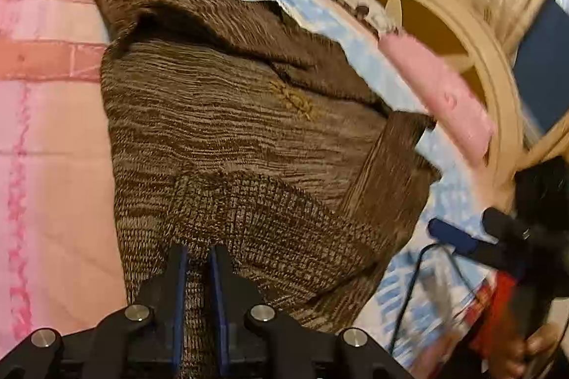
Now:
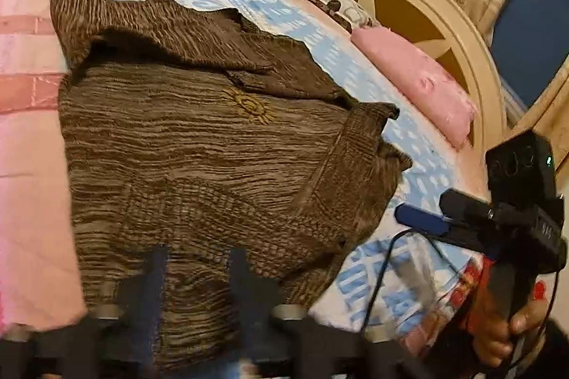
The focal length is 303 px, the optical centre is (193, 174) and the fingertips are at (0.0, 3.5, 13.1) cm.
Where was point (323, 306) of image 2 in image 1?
[363, 317]
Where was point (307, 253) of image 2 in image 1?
[360, 260]
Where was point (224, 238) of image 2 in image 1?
[282, 241]
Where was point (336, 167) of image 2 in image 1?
[379, 173]
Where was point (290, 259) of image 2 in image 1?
[345, 267]
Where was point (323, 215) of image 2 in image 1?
[369, 222]
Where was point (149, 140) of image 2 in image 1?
[201, 126]
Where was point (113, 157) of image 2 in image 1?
[164, 142]
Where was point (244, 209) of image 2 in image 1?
[307, 208]
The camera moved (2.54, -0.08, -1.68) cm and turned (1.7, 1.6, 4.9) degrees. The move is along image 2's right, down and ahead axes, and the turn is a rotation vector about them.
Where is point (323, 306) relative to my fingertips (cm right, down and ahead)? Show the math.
Same point in image 1: (363, 317)
Lens distortion: too large to triangulate
Estimated depth ≈ 17.2 cm
Right of the camera ≈ 8.5 cm
Down from the camera ≈ 8.7 cm
Offset = (right, down, depth) − fingertips = (8.5, 8.7, 17.2) − (0.0, 3.5, 13.1) = (8.5, 5.2, 4.1) cm
Would the fingertips close on that exact spot? no
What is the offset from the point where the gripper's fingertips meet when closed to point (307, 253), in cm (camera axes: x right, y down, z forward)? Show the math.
Same point in image 1: (360, 260)
Lens distortion: too large to triangulate
Estimated depth ≈ 16.0 cm
Right of the camera ≈ 6.5 cm
Down from the camera ≈ 4.5 cm
Offset = (right, down, depth) − fingertips = (6.5, 4.5, 16.0) − (0.0, 3.5, 13.1) = (6.5, 1.0, 2.9) cm
Would the fingertips close on that exact spot? no
